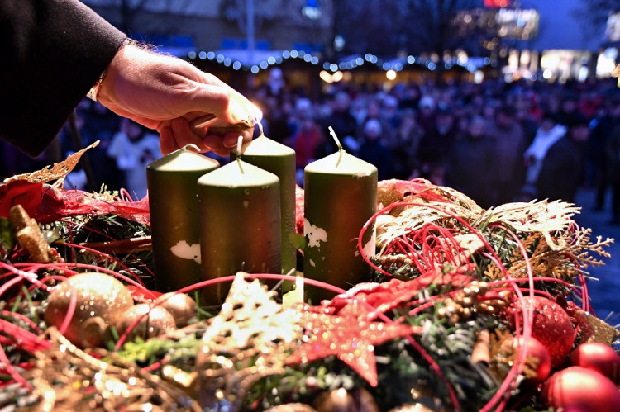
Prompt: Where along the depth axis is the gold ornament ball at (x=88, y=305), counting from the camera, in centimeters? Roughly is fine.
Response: 75 cm

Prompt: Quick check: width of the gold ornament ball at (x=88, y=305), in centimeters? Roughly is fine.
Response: 8 cm

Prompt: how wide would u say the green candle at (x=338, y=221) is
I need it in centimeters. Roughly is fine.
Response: 8 cm

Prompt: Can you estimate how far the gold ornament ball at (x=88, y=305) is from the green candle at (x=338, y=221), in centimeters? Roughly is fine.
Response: 28 cm

